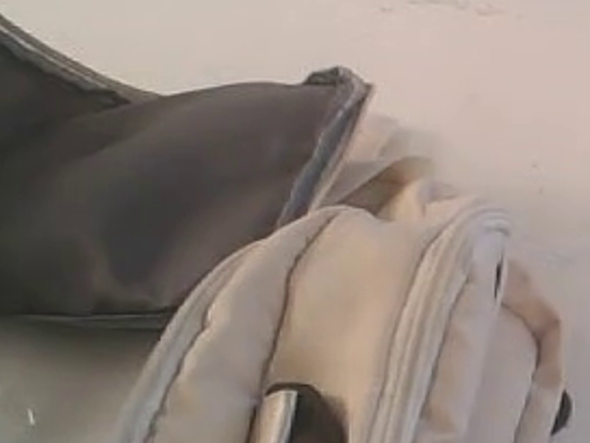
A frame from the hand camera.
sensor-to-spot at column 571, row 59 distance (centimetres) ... 67.2
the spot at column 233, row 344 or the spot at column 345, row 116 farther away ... spot at column 345, row 116
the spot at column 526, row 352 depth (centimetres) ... 48.7
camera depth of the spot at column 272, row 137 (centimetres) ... 48.3
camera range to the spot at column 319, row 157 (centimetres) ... 46.2
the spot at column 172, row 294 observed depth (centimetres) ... 43.7
